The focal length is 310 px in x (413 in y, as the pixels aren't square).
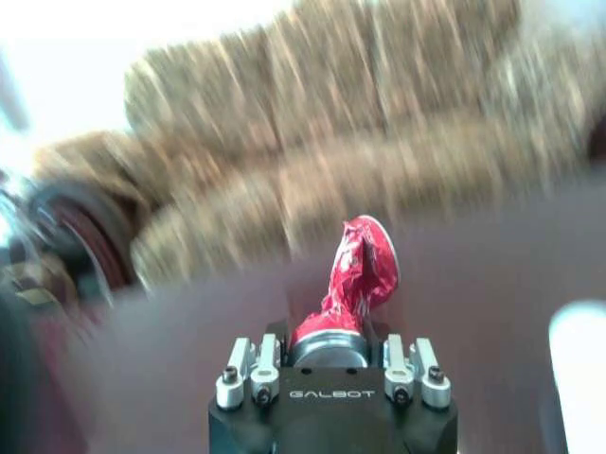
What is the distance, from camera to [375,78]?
1620 millimetres

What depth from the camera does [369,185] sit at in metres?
1.112

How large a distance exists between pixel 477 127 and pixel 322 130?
2.407 ft

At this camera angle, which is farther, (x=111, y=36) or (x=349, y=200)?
(x=111, y=36)

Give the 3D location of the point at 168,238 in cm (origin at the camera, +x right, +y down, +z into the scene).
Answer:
(-50.2, 1.9, 111.0)

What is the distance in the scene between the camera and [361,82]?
1617mm

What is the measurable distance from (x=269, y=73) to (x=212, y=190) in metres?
0.601

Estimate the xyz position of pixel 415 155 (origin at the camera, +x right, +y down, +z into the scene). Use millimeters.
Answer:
(440, -232, 1249)

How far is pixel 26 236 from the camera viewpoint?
45.33 inches

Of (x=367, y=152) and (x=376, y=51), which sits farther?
(x=376, y=51)

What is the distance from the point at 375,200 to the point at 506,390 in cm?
74.6

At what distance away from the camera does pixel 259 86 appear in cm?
159.5

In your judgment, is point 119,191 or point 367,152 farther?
point 367,152

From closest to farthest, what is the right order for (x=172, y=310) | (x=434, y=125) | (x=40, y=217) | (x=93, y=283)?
(x=172, y=310) < (x=40, y=217) < (x=93, y=283) < (x=434, y=125)

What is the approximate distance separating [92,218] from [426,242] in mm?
1102

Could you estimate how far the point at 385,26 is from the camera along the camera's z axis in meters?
1.578

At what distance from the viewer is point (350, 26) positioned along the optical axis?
158.0cm

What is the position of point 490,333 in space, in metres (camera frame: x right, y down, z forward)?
(0.269, 0.112, 0.447)

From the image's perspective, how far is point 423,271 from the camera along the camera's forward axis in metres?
0.588

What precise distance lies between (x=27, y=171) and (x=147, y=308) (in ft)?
3.895

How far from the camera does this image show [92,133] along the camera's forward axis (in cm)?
154.3

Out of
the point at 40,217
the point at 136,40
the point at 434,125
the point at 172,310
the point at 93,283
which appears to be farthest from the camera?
the point at 136,40

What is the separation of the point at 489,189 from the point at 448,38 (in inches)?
31.02
